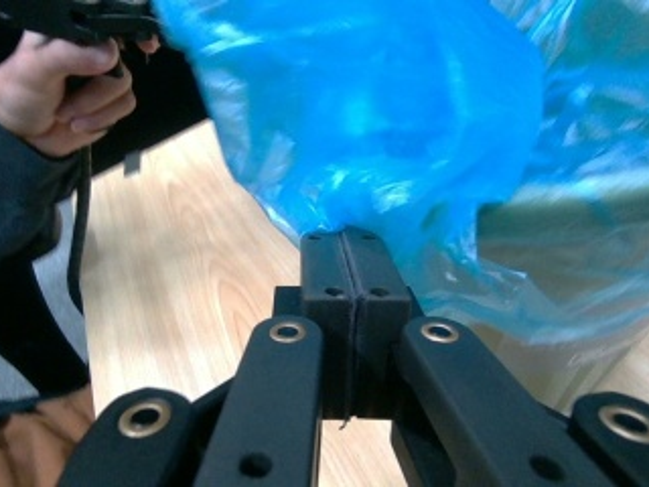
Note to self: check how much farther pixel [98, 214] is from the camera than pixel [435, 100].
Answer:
36.9 centimeters
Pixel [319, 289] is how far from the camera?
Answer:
8.2 centimeters
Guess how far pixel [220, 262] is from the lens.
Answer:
39.5 centimeters
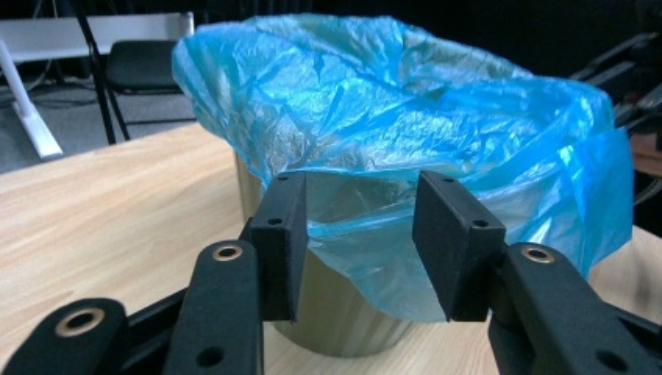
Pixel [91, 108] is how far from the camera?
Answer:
162.2 centimeters
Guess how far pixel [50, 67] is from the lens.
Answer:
164.2 centimeters
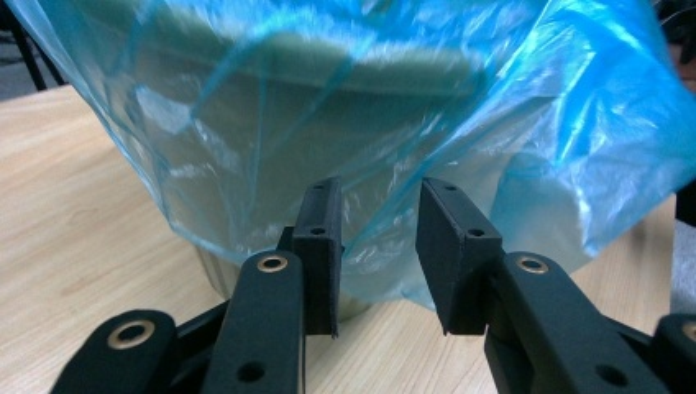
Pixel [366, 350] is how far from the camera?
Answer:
23.4 centimeters
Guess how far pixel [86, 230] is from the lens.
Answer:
26.6 centimeters
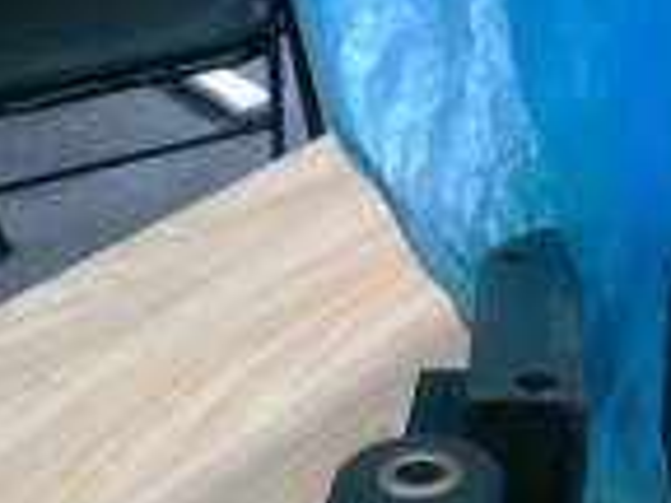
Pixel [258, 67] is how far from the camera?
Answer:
194.7 centimeters
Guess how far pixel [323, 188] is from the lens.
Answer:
54.7 centimeters
